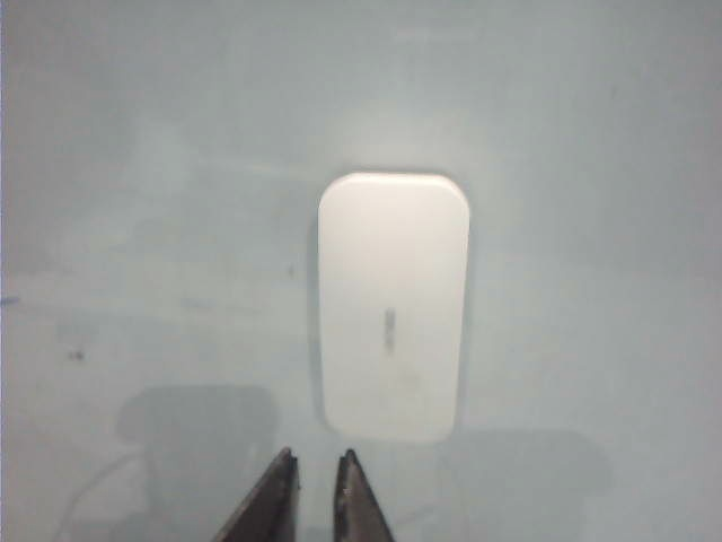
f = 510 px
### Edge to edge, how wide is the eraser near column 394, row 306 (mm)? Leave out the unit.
70

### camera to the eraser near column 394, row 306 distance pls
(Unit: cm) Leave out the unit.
24.1

